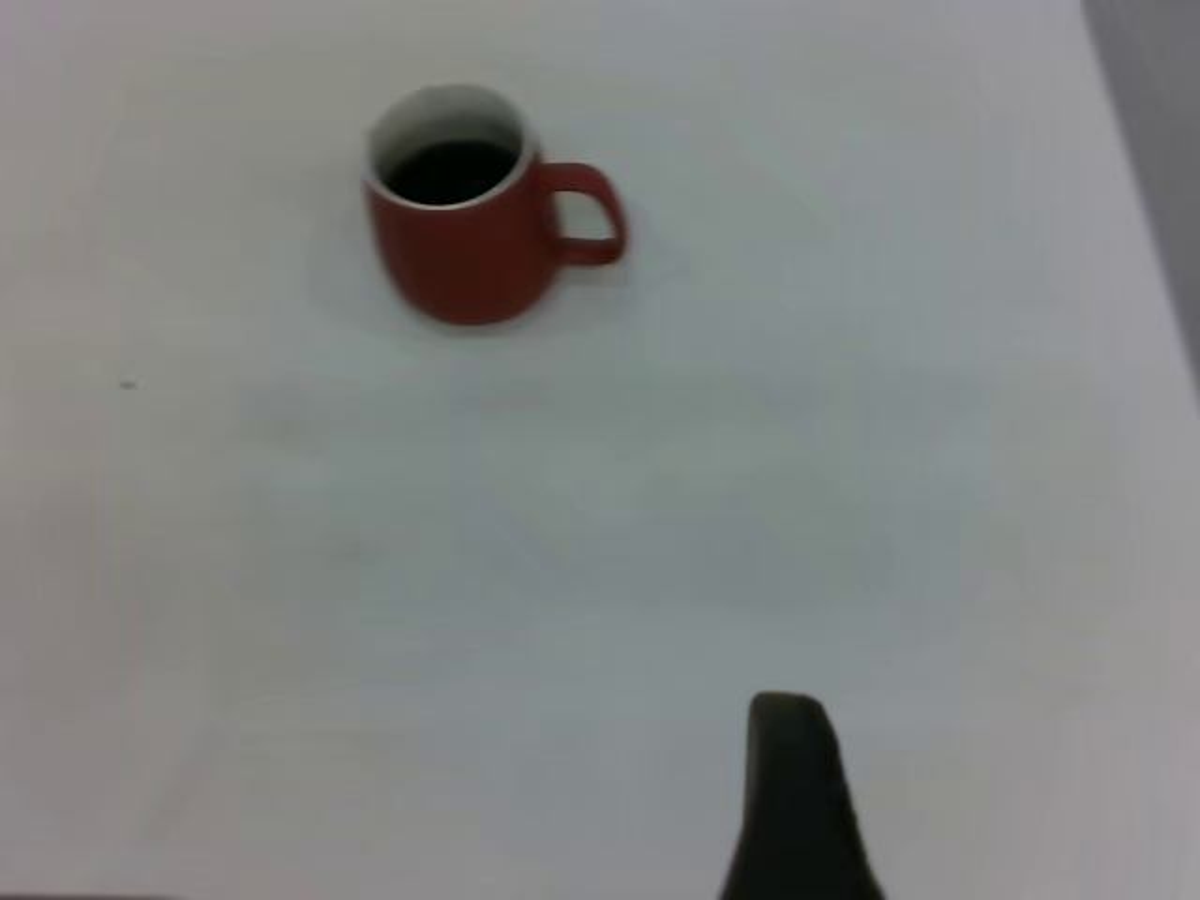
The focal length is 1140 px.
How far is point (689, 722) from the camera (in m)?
0.422
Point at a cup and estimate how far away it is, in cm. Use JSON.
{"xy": [469, 237], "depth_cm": 47.0}
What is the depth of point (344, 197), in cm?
55.5
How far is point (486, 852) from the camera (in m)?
0.406
